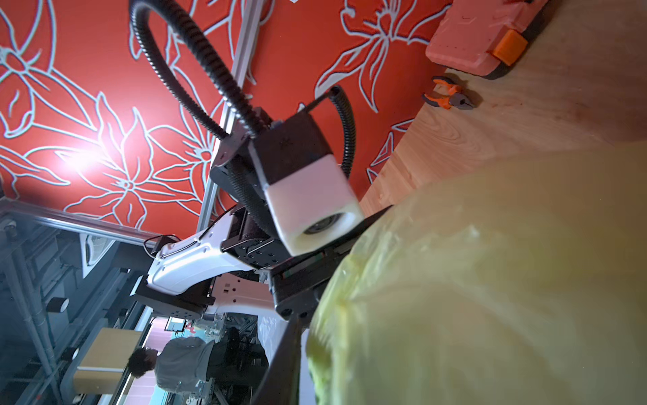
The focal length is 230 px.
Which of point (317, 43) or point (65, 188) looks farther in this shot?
point (65, 188)

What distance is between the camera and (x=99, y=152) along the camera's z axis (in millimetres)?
571

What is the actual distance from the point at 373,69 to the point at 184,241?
0.54m

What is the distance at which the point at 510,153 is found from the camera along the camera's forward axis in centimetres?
34.0

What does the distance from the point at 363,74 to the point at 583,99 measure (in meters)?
0.39

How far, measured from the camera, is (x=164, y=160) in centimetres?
61.7

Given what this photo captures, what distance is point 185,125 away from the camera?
0.58 meters

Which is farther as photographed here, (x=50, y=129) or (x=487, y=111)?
(x=50, y=129)

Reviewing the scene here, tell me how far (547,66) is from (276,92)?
495mm

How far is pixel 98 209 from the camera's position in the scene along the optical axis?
2.140ft

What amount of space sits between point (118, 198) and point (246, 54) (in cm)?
53.2

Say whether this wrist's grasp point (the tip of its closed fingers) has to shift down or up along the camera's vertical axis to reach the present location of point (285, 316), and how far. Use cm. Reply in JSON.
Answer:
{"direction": "down", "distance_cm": 3.9}

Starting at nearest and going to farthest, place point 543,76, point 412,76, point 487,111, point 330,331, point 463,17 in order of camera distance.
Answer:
point 330,331
point 543,76
point 487,111
point 463,17
point 412,76

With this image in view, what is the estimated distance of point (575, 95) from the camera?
0.29m

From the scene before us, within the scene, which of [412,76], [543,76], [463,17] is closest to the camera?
[543,76]

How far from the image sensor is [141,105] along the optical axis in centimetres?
53.5

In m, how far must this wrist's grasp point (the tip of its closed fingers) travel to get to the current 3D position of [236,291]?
0.38

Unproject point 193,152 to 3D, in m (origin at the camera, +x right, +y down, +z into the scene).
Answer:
(-0.334, -0.114, 0.616)

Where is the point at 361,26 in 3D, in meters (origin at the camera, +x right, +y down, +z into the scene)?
(0.102, -0.358, 0.510)

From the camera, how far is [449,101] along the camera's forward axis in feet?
1.51

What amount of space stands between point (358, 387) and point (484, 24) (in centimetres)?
52.2

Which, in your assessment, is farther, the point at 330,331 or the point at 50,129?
the point at 50,129

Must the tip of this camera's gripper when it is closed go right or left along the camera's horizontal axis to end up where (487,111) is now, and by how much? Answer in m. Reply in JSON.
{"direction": "right", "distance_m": 0.296}

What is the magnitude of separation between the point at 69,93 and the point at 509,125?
863 millimetres

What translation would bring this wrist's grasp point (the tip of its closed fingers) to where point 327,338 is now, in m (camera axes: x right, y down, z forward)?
(0.004, 0.010, 0.010)

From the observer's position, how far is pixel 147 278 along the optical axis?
0.36 metres

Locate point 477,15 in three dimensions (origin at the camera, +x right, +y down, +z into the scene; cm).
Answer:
(28.4, -29.7, 39.7)
